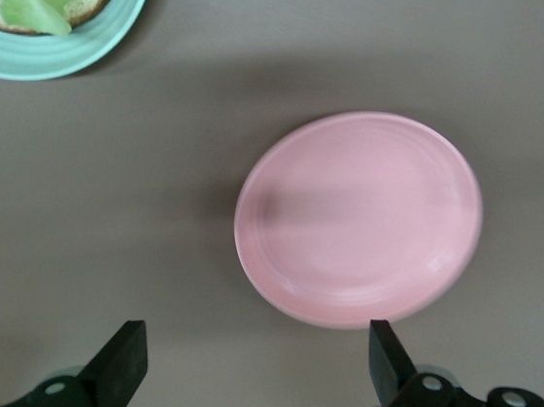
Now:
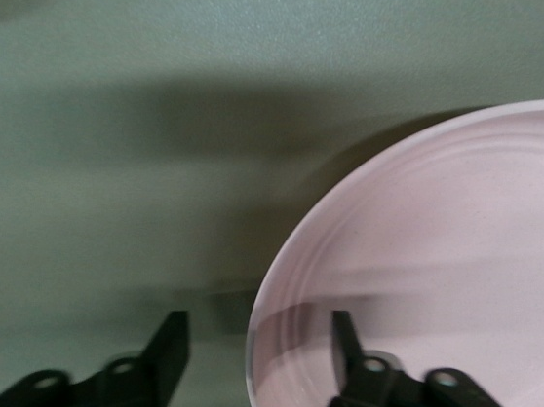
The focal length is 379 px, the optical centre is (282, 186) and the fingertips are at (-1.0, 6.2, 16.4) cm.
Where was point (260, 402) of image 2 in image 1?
[242, 251]
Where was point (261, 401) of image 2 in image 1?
[242, 251]
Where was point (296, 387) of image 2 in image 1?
[259, 247]
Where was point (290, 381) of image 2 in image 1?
[256, 243]
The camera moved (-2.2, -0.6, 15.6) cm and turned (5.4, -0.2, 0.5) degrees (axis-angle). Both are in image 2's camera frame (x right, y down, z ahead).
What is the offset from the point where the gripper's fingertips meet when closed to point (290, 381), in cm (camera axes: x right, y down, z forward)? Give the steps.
Match in image 1: (256, 243)
Lens distortion: small
With the camera's turn undone = (256, 243) rotated by (-5.4, 0.2, -0.5) degrees = (258, 280)
Shift in y = 280 - 381 = -101 px
Pixels from centre = 280 - 186 = 94 px
Depth = (focal length * move down - pixels from centre * move ahead) / shift = (379 * (-0.6) - 94 * 15.6) / (-101) = (-227.4 - 1466.4) / (-101) = -1693.8 / (-101) = 16.8 cm
Right of the camera = (x - centre x) * depth / focal length = (290 - 282) * 16.8 / 379 = 0.4 cm
Down from the camera = (y - centre y) * depth / focal length = (381 - 186) * 16.8 / 379 = 8.6 cm
From the fingertips = (right, down, depth) - fingertips = (0.4, 8.6, 16.8) - (-1.0, 6.2, 16.4) = (1.4, 2.4, 0.4) cm
Is that point where the fingertips would close? no
